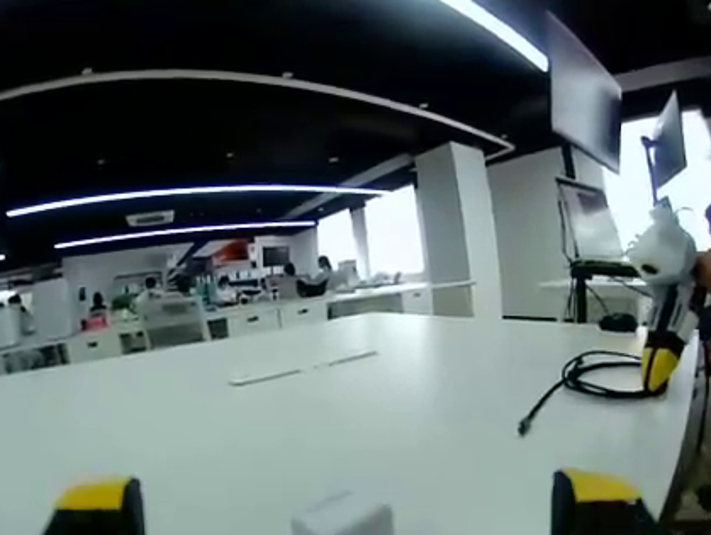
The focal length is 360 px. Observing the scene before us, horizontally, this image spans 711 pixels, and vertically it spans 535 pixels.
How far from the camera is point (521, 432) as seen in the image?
28.3 centimetres

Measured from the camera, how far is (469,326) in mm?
882

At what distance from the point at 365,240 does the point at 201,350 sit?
18.328ft

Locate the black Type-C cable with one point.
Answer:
[577, 381]

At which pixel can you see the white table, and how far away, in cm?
[218,433], 35.6 cm

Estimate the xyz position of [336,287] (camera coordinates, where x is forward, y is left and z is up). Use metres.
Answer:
(4.273, 0.223, -0.242)

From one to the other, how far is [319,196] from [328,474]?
6.28 meters

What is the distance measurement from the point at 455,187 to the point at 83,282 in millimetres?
6322

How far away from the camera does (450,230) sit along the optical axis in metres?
4.72

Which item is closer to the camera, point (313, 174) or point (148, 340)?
point (148, 340)

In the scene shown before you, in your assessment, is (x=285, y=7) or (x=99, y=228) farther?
(x=99, y=228)

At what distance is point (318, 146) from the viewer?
4558 mm

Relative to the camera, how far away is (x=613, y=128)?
3.080 ft

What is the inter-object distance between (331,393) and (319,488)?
0.811ft

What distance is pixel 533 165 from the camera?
16.160ft

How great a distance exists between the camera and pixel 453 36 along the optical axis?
253.0 cm

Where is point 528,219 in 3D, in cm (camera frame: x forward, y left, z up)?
(504.3, -265.7, 79.4)

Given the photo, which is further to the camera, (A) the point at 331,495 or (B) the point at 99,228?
(B) the point at 99,228

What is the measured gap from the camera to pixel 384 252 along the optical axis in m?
6.40
